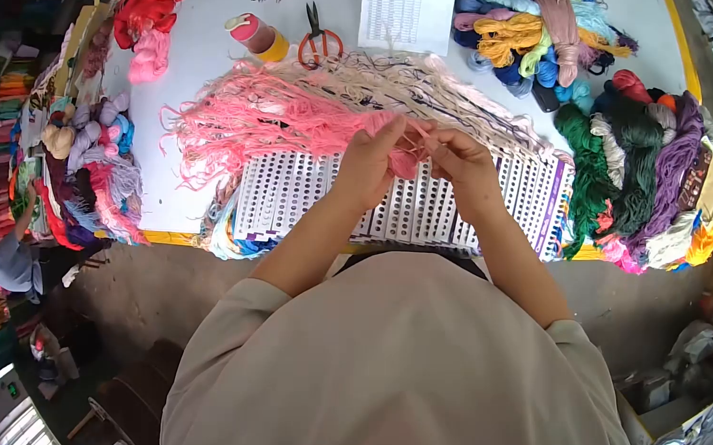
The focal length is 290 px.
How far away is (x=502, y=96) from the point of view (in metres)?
0.577

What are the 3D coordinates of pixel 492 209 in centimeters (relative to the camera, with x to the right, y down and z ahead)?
(15.6, -1.6, 31.0)

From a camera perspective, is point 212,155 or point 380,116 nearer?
point 380,116

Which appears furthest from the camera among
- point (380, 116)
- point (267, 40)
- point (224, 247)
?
point (224, 247)

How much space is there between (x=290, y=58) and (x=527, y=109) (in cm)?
59.5

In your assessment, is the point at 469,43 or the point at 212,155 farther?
the point at 212,155

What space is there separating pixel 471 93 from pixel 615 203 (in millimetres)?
429

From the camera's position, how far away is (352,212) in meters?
0.340

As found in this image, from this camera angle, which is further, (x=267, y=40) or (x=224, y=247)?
(x=224, y=247)

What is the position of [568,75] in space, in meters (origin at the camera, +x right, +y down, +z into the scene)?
(0.455, -0.338, 0.457)

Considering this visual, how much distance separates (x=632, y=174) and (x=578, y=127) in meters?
0.167

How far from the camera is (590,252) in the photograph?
1.943 ft

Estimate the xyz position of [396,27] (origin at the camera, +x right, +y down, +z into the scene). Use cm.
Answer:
(8.1, -46.2, 57.1)

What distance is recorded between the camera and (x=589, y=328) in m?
1.382

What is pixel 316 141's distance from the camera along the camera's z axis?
2.072ft

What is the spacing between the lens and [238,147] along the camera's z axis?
70.6 centimetres

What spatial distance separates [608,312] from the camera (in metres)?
1.298

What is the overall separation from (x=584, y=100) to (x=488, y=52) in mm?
264

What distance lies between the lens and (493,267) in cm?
33.1

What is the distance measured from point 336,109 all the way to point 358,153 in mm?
353

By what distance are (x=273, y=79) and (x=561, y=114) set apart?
2.317 ft

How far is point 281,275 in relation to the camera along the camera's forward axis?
1.146 feet

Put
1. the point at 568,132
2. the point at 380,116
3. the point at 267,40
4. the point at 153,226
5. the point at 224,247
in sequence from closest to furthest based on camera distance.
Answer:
the point at 380,116, the point at 568,132, the point at 267,40, the point at 224,247, the point at 153,226
